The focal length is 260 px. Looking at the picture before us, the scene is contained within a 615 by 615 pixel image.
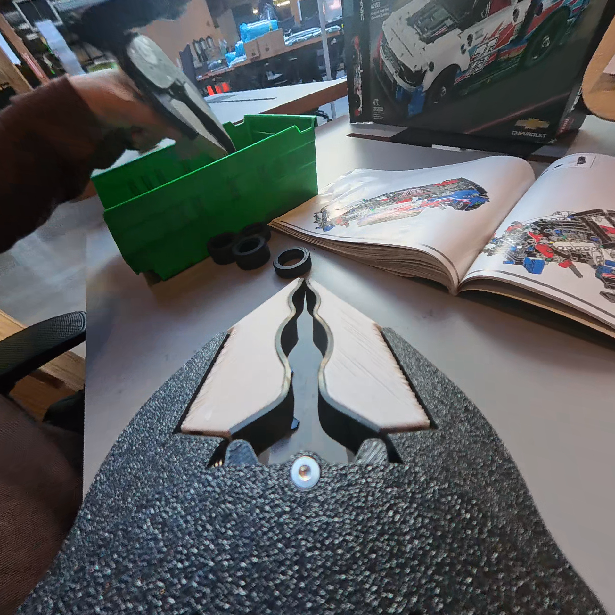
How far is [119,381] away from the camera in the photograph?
0.239m

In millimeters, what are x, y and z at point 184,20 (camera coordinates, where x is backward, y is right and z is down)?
(-4100, -1957, -4562)

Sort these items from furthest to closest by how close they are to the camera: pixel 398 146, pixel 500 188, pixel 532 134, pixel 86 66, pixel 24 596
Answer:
pixel 86 66 > pixel 398 146 > pixel 532 134 > pixel 500 188 > pixel 24 596

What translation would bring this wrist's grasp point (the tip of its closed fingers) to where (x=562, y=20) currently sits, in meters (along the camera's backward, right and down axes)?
(-0.145, 0.295, -0.317)

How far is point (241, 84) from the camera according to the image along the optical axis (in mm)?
3320

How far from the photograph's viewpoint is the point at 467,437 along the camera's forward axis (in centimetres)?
6.2

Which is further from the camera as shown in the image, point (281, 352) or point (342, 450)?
point (342, 450)

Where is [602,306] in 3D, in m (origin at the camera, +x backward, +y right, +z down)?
(-0.163, 0.186, -0.001)

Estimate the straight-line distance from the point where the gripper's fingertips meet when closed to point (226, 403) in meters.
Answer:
0.095

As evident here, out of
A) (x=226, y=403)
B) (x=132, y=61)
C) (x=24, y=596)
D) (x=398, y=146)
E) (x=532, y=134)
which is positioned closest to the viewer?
(x=226, y=403)

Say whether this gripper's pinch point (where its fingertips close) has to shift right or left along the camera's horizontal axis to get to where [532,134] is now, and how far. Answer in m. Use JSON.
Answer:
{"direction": "right", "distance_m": 0.324}

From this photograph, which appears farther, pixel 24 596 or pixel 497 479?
pixel 24 596

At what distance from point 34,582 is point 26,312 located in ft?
8.044

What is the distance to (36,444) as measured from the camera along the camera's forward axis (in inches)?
9.11

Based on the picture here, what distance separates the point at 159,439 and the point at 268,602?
3.9cm

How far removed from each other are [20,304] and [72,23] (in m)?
2.544

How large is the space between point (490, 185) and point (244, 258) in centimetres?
26.8

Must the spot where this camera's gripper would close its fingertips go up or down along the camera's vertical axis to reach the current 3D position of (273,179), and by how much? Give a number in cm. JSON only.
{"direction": "up", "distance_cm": 16.0}

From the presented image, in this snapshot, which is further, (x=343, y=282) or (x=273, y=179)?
(x=273, y=179)

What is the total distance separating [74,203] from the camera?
11.697 feet

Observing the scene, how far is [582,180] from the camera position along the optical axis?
226mm

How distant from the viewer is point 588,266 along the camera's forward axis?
0.179 meters

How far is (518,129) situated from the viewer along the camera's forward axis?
0.383 meters

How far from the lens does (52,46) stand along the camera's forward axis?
2.747 metres

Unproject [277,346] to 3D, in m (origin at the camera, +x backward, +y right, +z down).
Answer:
(-0.089, -0.010, 0.013)

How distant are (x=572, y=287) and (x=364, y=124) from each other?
62.5cm

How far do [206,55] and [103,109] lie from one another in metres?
5.564
